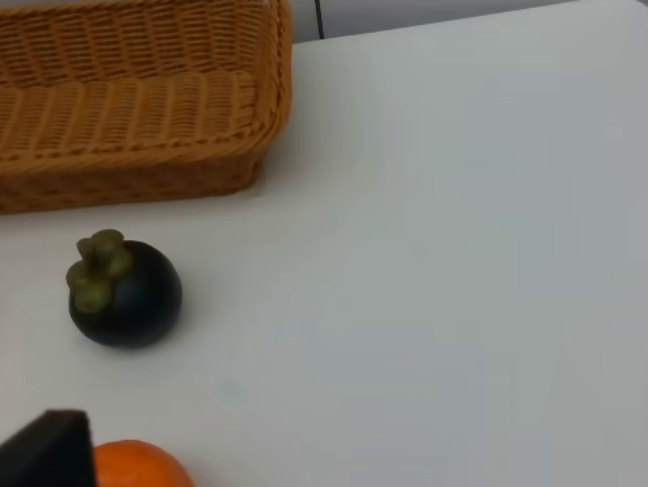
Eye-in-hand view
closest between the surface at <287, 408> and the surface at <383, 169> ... The surface at <287, 408>
